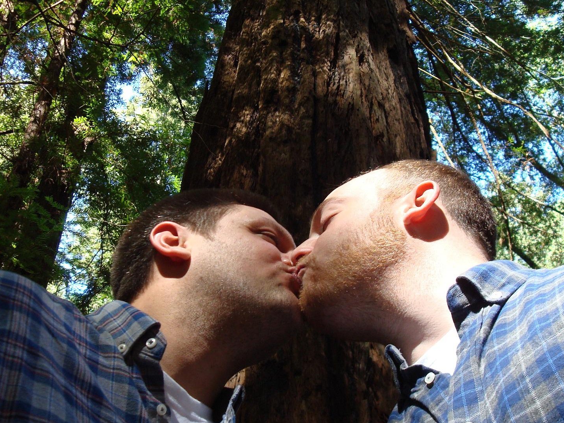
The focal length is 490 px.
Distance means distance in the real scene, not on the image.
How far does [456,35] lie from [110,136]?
3.95 m

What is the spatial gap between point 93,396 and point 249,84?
202 centimetres

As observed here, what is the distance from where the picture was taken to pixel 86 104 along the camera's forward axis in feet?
10.4

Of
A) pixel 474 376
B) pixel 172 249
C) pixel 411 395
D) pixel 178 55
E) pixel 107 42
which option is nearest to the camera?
pixel 474 376

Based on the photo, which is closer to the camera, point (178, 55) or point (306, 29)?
point (306, 29)

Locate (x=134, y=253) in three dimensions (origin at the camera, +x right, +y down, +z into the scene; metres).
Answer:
(-0.66, 0.19, 2.16)

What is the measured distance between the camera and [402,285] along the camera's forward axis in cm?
173

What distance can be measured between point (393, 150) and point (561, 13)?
15.2 ft

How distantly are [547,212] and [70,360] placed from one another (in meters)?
5.32

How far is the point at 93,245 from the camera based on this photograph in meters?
4.56

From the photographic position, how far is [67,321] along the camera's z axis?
1386 mm

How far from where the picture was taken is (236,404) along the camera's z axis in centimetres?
184

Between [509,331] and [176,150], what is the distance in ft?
10.8

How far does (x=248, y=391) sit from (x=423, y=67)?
5358mm

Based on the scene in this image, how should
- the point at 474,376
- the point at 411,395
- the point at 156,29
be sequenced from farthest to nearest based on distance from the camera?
the point at 156,29 > the point at 411,395 > the point at 474,376

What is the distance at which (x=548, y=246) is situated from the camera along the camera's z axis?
5.47 meters

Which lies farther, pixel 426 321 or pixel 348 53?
pixel 348 53

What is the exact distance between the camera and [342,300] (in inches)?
72.1

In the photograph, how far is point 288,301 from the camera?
1920mm

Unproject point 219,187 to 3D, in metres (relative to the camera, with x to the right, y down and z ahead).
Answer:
(-0.33, -0.13, 2.58)

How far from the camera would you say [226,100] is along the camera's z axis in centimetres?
291

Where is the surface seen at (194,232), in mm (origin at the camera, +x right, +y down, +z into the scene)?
(-377, 92, 2093)

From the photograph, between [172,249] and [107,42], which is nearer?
[172,249]
